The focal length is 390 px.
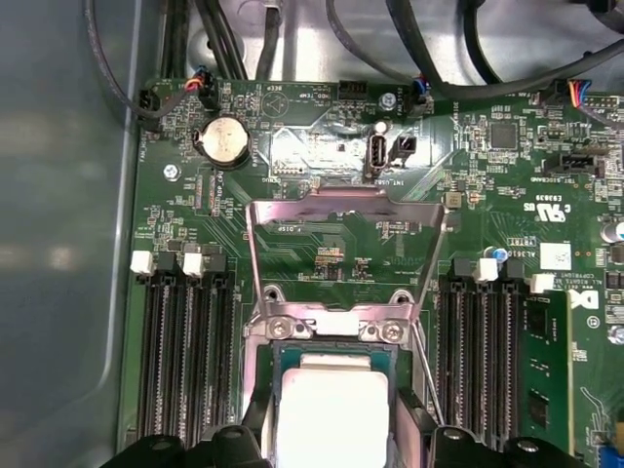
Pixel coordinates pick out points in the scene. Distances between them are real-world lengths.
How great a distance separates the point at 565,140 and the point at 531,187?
27mm

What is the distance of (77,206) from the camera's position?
0.438ft

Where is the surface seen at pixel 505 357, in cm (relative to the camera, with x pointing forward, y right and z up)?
(15.8, 8.0, -4.9)

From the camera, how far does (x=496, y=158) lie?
0.557 feet

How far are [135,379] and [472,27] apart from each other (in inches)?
8.68

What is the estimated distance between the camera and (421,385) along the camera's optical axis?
159 millimetres

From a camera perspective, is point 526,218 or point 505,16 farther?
point 505,16

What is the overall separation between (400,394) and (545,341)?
0.06 meters

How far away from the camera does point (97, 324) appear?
0.489ft

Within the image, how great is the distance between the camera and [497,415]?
0.16 metres

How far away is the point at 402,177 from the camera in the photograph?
16.9 centimetres

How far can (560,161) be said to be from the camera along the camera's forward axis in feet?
0.52

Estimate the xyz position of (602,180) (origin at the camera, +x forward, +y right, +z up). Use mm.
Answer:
(168, 128, 25)

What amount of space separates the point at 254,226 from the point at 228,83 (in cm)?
6.7

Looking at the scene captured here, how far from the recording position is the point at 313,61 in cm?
18.9

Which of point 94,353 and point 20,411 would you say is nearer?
point 20,411

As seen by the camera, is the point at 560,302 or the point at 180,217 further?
the point at 180,217

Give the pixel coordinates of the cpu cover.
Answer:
(341,204)
